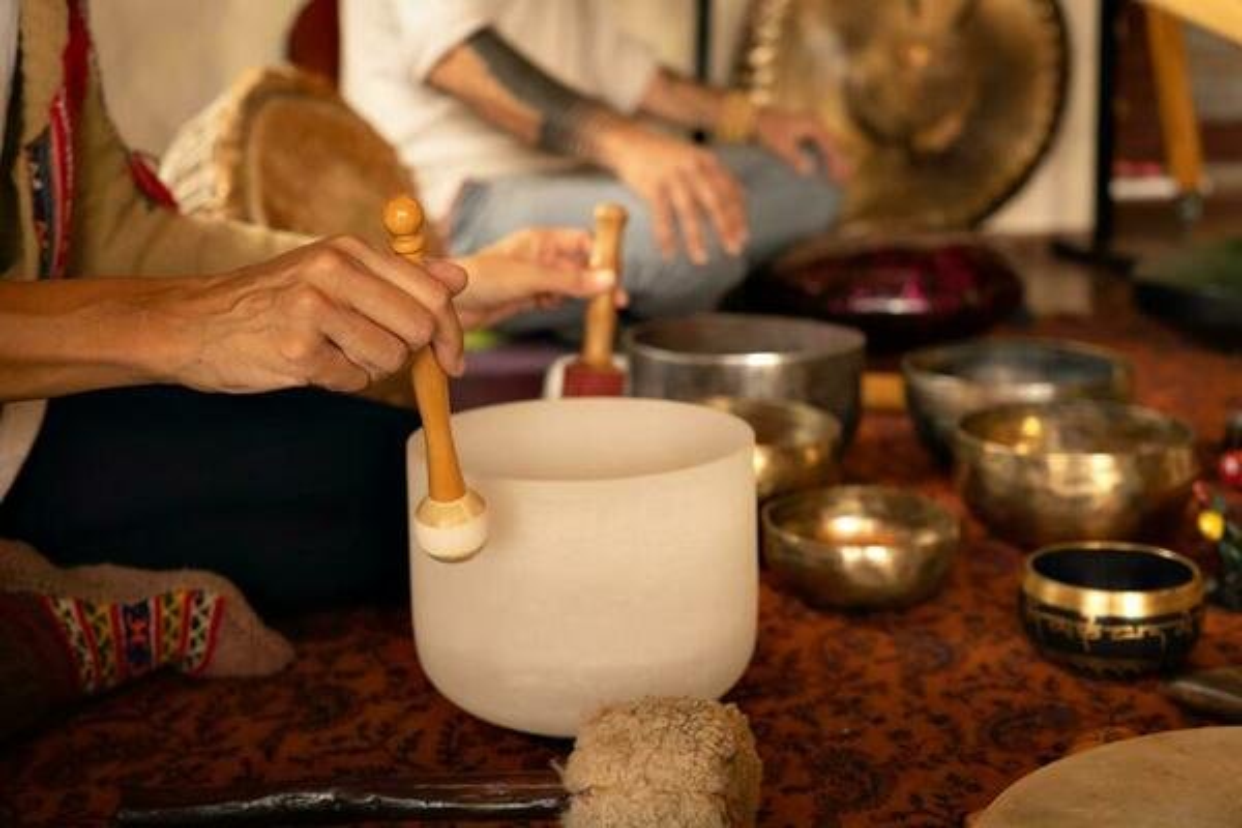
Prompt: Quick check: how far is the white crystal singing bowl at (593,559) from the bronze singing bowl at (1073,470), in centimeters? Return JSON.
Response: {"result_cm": 47.3}

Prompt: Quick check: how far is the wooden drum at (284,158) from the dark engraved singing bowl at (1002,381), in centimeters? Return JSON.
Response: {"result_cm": 66.2}

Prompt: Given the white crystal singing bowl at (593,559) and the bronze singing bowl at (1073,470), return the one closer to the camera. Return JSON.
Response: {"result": "white crystal singing bowl"}

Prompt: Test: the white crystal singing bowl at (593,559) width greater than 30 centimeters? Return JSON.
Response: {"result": false}

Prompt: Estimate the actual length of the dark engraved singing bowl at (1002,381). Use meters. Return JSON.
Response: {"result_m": 0.196}

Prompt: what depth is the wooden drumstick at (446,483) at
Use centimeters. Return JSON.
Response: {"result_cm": 148.9}

